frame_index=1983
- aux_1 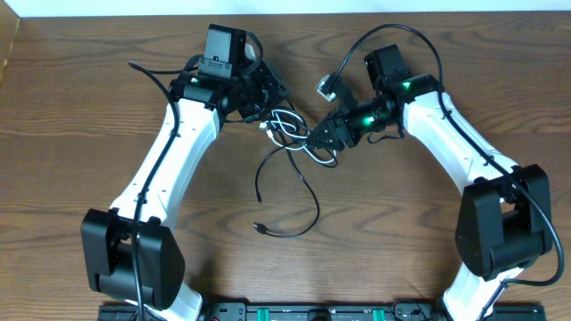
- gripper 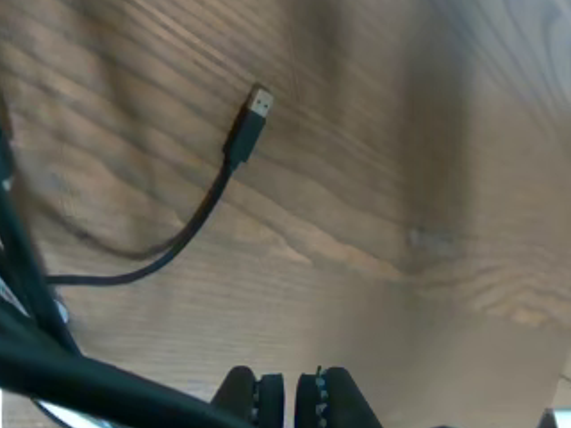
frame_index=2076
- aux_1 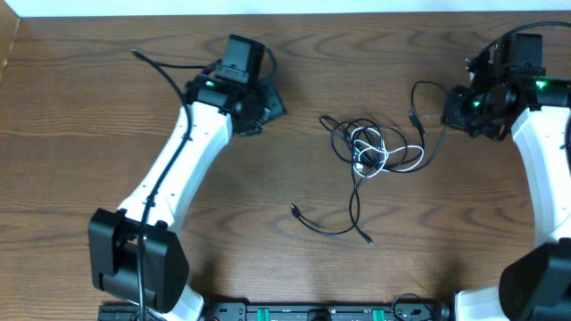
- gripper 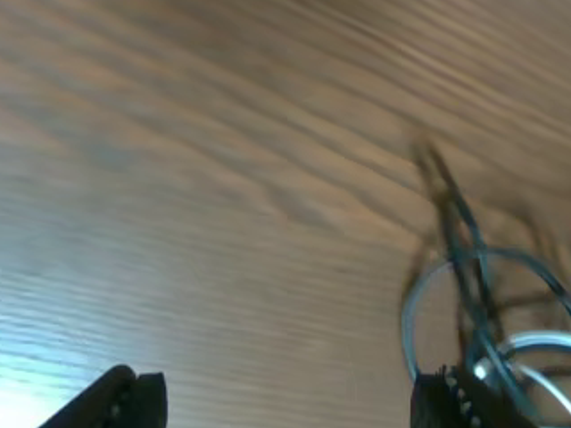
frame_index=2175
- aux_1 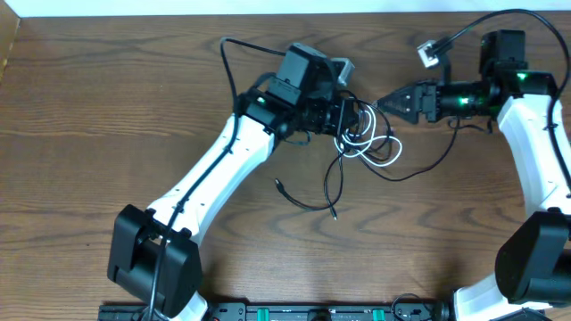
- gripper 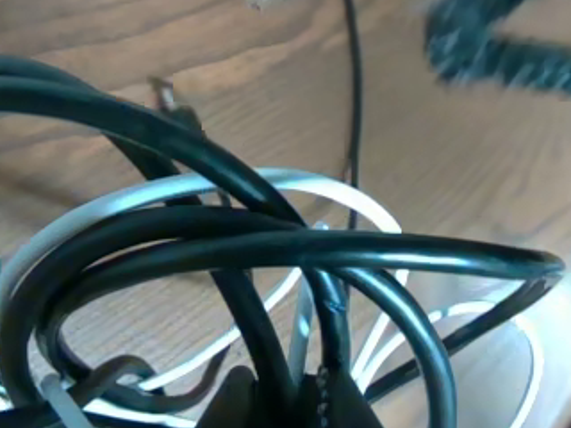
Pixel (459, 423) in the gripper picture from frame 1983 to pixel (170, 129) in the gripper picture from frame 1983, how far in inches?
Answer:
20.5 in
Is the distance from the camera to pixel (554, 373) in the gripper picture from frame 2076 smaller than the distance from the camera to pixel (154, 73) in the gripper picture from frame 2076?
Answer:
no
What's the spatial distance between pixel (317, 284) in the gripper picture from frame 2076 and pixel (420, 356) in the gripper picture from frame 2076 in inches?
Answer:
2.9 in
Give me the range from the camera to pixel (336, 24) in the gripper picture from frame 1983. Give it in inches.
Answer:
13.3 in
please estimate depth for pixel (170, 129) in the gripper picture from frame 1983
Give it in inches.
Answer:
11.2 in
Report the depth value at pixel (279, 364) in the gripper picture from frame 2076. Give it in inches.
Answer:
10.8 in
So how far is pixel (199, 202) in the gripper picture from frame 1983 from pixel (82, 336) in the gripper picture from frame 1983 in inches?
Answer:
3.5 in
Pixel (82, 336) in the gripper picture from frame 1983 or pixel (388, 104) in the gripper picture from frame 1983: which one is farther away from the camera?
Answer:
pixel (388, 104) in the gripper picture from frame 1983
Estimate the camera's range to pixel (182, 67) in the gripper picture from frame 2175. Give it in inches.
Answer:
12.3 in
